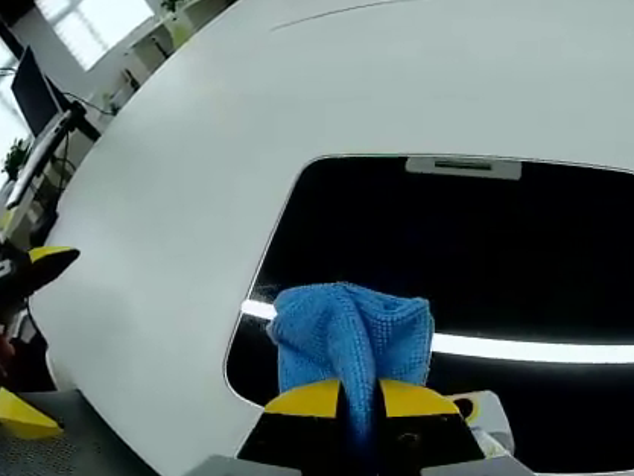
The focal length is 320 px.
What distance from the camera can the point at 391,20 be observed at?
320mm

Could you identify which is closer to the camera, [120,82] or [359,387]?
[359,387]

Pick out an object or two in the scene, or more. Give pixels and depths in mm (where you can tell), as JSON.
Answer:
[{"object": "dark mirror", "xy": [554, 352]}, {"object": "cloth", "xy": [350, 333], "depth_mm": 111}]

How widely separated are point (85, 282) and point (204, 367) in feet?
0.764

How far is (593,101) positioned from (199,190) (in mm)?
337

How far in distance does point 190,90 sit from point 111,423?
1.517ft

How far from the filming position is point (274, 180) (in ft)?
0.774

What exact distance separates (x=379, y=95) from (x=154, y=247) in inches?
9.21

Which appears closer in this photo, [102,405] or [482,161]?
[482,161]

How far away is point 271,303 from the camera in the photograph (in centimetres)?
17.4

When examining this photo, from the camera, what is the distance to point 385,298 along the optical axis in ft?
0.405

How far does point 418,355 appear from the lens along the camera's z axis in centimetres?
11.4

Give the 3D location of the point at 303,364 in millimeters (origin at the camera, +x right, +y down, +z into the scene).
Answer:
(-6, 53, 128)

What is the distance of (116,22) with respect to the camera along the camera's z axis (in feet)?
11.321

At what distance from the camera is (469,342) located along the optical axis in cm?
12.3

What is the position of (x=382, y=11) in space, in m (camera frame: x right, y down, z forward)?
(0.081, -0.307, 0.347)

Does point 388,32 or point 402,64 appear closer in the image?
point 402,64

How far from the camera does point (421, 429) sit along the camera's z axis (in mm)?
72
